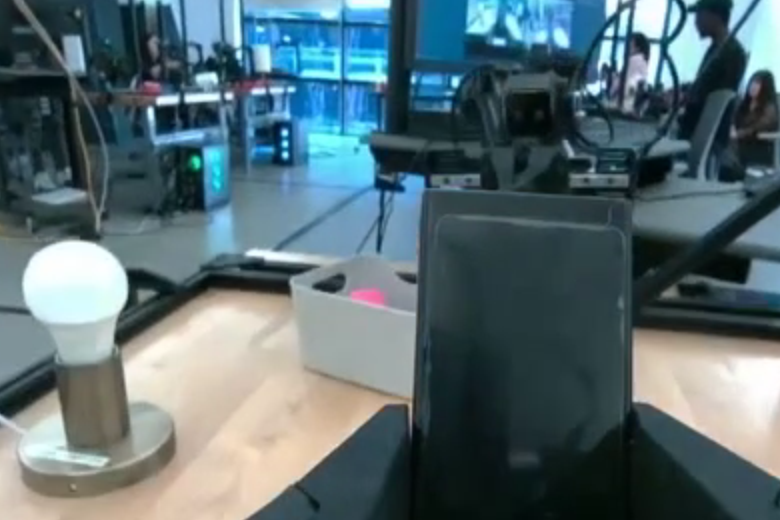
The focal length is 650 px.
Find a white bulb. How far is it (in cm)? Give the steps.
Location: (77, 279)
Edges: (50, 247), (113, 350)
Span in the image = sqrt((113 - 50)**2 + (350 - 247)**2) = 121 px
Actual span ~ 7.6 cm
Distance from the camera = focal length * actual span / span in the image = 650 * 7.6 / 121 = 40.8 cm
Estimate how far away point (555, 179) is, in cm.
53.4
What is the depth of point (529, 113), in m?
0.56
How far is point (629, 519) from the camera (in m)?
0.10
